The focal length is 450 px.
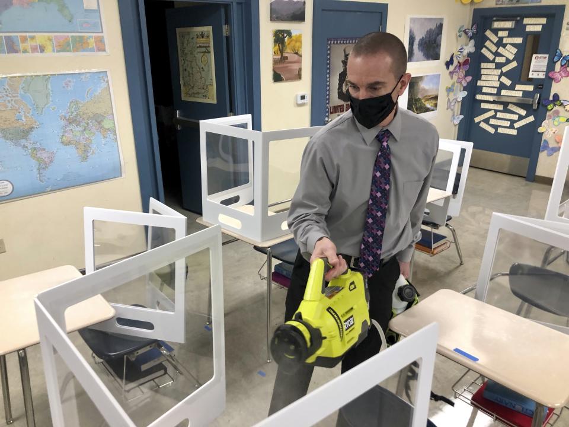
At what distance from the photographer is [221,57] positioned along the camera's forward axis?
377 centimetres

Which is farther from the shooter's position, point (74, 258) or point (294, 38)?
point (294, 38)

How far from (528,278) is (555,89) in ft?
13.6

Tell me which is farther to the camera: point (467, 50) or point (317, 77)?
point (467, 50)

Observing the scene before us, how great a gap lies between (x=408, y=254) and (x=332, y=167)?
0.50 m

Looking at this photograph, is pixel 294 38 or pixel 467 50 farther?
pixel 467 50

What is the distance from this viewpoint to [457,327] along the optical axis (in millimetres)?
1519

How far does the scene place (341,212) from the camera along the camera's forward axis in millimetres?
1495

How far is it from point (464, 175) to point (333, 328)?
2.51m

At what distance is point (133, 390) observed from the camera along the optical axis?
53.7 inches

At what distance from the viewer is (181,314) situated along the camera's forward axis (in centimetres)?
155

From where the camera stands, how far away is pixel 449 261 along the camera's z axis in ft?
11.7

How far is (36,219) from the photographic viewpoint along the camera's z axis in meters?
2.96

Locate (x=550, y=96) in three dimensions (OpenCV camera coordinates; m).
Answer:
(3.09, -1.36, 5.22)

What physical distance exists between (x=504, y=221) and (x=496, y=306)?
1.36 feet

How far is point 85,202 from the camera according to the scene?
10.4 feet

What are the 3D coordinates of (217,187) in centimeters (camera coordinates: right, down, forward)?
(-39, -15, 264)

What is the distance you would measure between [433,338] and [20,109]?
2.83 metres

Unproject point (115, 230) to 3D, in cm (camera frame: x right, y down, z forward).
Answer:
(-92, 9, 244)

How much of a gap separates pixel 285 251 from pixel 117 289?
61.7 inches

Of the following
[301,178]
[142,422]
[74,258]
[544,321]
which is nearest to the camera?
[142,422]

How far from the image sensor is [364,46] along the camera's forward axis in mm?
1327

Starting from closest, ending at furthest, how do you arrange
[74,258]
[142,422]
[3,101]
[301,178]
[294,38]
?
[142,422] < [301,178] < [3,101] < [74,258] < [294,38]
